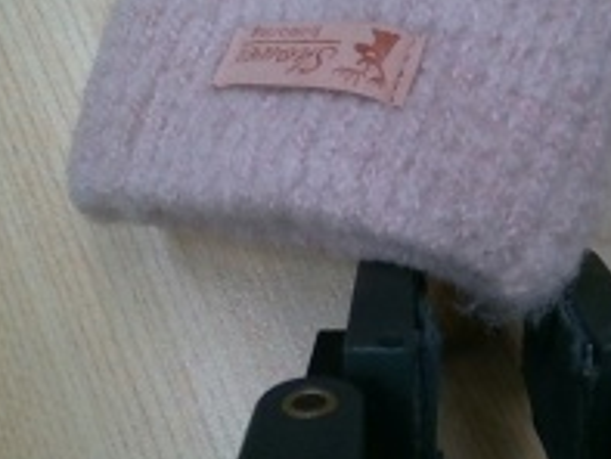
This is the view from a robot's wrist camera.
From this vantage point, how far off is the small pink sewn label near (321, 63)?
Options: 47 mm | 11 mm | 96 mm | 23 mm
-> 96 mm
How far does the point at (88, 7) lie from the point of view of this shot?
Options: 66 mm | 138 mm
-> 138 mm
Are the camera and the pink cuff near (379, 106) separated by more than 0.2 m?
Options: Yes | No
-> No
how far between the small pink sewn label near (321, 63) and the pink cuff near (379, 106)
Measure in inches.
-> 0.4 in
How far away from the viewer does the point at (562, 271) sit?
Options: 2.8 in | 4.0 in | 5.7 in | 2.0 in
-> 2.8 in
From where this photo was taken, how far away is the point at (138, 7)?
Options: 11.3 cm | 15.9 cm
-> 11.3 cm
